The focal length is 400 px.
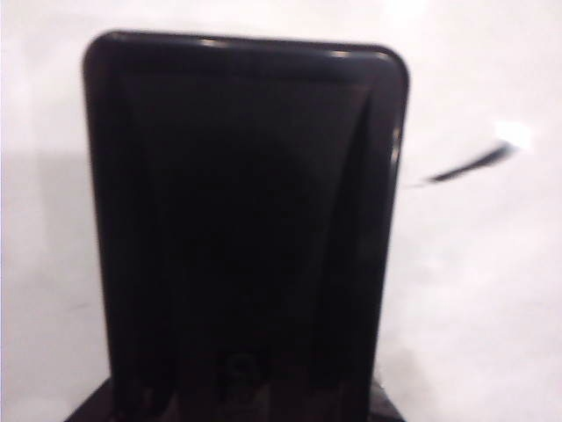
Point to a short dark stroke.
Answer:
[465, 166]

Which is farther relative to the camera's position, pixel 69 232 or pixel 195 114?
pixel 69 232

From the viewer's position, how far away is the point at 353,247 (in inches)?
2.68

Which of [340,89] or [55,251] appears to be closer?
[340,89]

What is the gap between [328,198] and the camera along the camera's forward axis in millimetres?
66

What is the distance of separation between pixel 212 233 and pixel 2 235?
0.07 m

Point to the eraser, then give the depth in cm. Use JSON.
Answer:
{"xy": [246, 220], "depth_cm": 6.6}

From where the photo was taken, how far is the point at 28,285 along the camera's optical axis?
0.11m

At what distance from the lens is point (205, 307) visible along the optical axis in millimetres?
69

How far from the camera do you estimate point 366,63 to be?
62 millimetres

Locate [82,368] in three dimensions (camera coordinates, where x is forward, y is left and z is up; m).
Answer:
(0.115, 0.058, -0.045)

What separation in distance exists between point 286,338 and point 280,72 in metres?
0.04

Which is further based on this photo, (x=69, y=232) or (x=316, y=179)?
(x=69, y=232)

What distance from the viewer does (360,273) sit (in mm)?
69

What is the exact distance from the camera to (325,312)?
0.232 ft

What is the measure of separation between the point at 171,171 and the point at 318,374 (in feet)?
0.15

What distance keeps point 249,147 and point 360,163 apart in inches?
0.71

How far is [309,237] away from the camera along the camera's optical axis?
0.222ft

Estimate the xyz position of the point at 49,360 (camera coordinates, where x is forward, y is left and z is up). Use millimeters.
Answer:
(113, 67, -42)
